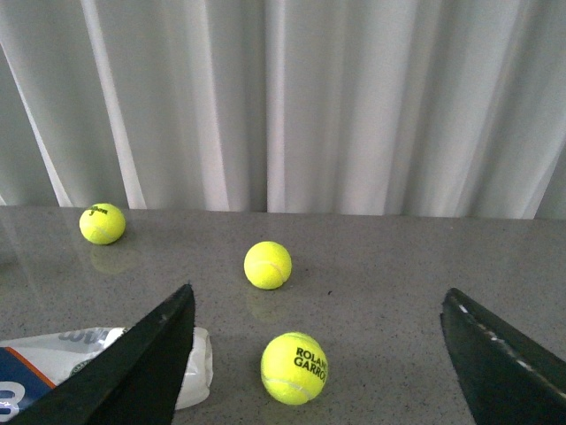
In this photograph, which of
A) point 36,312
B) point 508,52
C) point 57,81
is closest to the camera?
point 36,312

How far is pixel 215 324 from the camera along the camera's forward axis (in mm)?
445

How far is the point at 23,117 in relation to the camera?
62.3cm

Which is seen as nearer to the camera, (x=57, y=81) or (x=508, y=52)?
(x=508, y=52)

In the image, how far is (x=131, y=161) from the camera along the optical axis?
0.64m

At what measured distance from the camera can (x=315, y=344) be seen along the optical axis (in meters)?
0.35

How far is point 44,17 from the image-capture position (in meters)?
0.55

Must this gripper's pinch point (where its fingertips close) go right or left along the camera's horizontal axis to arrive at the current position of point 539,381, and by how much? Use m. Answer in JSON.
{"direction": "right", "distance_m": 0.040}

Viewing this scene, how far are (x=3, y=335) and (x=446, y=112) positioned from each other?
74.7cm

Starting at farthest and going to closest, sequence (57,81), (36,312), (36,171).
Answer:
(36,171) > (57,81) > (36,312)

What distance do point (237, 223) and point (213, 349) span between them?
0.30m

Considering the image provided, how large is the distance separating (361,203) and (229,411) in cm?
48.0

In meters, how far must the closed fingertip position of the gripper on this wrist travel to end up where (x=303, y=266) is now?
0.46

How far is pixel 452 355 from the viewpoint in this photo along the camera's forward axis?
0.305ft

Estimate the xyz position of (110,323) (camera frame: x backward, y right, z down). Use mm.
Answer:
(-443, -220, 135)

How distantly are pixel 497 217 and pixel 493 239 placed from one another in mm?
127

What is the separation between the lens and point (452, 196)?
2.300 ft

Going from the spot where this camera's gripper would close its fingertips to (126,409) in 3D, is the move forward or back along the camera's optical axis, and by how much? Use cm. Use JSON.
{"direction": "back", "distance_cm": 3.4}

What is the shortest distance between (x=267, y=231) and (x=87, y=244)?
31.1cm

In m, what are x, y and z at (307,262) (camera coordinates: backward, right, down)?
(-0.568, 0.038, 0.073)

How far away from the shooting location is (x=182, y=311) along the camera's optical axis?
0.09 metres

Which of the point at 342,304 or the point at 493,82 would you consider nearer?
the point at 342,304

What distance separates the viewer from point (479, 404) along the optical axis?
82mm

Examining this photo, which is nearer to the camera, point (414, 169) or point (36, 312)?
point (36, 312)

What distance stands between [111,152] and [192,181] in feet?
0.53

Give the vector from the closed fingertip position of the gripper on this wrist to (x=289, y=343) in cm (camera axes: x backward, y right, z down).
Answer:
(-24.2, -0.2, 10.0)

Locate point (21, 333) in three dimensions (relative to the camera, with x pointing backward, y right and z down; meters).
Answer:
(-0.428, -0.321, 0.143)
